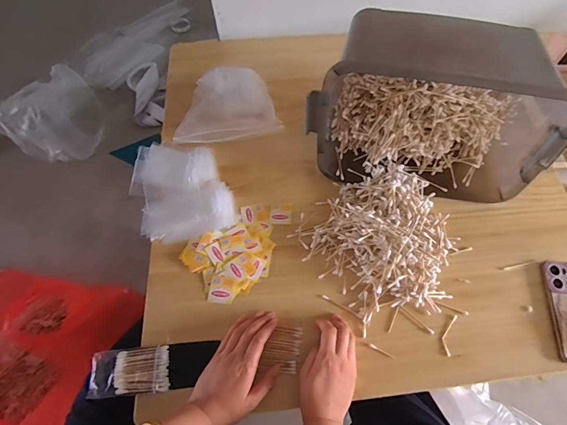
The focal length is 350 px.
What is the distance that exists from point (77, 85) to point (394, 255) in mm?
1347

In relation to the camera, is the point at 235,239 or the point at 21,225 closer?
the point at 235,239

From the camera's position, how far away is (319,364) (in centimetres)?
48.2

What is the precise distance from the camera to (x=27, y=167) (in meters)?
1.363

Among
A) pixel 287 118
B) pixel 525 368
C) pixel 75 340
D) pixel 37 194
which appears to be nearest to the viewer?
pixel 525 368

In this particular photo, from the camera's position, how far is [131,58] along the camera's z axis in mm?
1646

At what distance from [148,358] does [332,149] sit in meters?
0.464

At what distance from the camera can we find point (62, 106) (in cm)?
132.4

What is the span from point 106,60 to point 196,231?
1.359 m

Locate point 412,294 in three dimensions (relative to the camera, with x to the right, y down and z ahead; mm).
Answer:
(206, 131, 543)

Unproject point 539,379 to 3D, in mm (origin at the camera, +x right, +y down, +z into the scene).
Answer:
(767, 499, 977)

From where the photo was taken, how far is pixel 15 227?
1.540m

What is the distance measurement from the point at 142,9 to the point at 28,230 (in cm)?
111.2

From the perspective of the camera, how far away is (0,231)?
153.7 centimetres

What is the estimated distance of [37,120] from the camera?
1.172m

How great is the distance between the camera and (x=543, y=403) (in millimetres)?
952

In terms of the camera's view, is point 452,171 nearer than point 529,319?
No

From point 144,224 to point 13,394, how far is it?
0.552 m

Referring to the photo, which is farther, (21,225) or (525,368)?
(21,225)

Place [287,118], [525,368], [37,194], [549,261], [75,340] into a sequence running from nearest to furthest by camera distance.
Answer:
[525,368] → [549,261] → [287,118] → [75,340] → [37,194]

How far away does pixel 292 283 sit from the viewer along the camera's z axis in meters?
0.594

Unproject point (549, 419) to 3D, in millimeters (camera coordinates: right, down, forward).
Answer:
(763, 594, 933)

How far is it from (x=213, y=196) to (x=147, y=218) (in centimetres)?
12.5
